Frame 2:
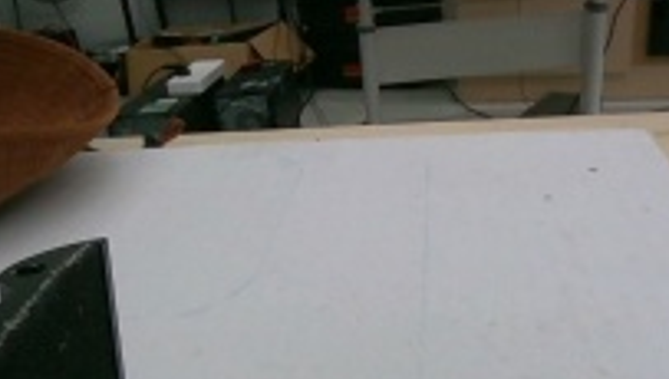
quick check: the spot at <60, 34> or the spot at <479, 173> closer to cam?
spot at <479, 173>
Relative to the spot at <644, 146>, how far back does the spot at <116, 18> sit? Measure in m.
3.16
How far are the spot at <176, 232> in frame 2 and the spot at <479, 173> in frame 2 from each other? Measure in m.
0.16
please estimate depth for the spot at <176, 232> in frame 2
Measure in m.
0.35
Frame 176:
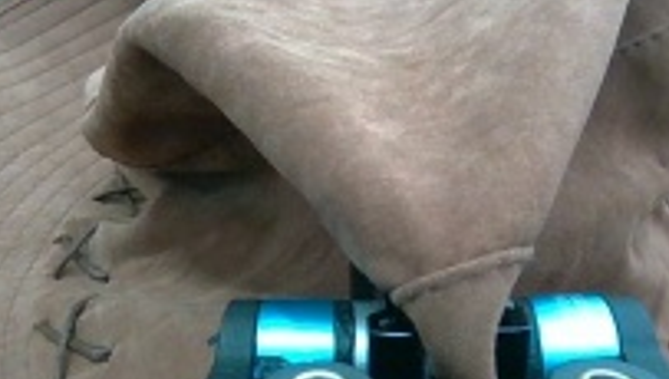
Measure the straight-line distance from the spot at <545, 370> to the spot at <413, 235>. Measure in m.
0.02
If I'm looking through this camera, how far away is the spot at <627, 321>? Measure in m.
0.09
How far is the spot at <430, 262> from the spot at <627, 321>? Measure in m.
0.03
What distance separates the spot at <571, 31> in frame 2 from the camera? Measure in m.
1.97
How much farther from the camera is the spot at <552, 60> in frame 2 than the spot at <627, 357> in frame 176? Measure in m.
1.91
